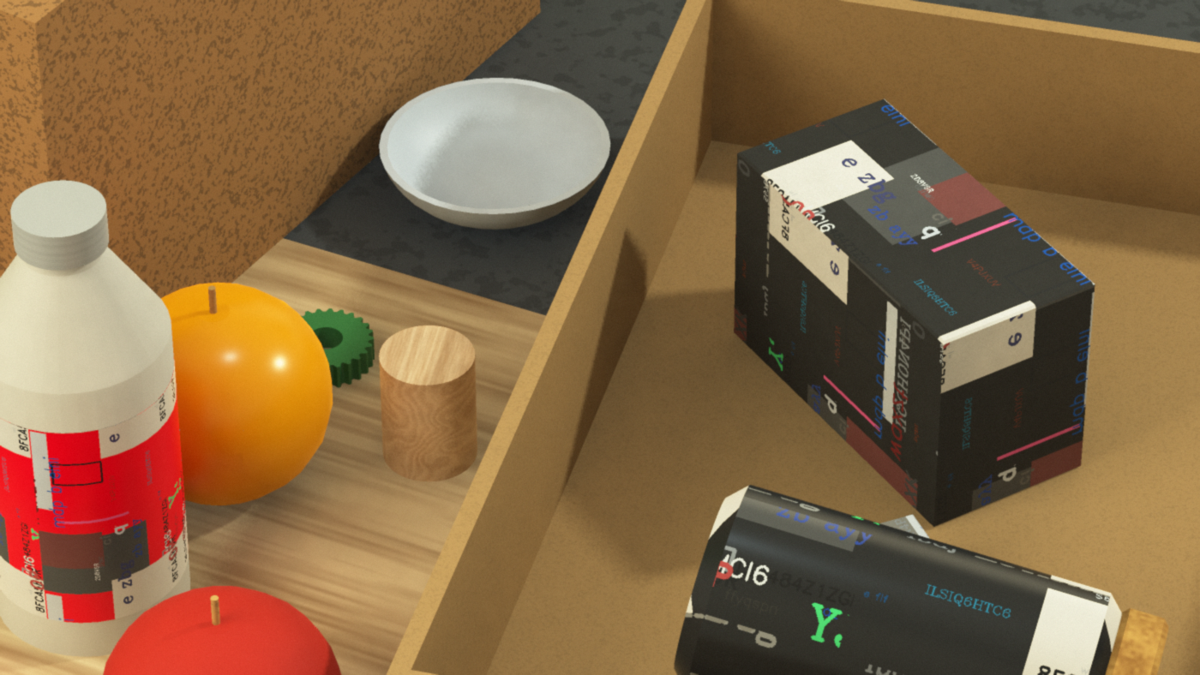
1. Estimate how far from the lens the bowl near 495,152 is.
approx. 5.9 feet
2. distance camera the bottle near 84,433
approx. 5.0 feet
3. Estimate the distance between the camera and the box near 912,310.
approx. 5.2 feet
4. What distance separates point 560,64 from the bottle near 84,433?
approx. 1.3 feet
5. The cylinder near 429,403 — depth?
approx. 5.4 feet
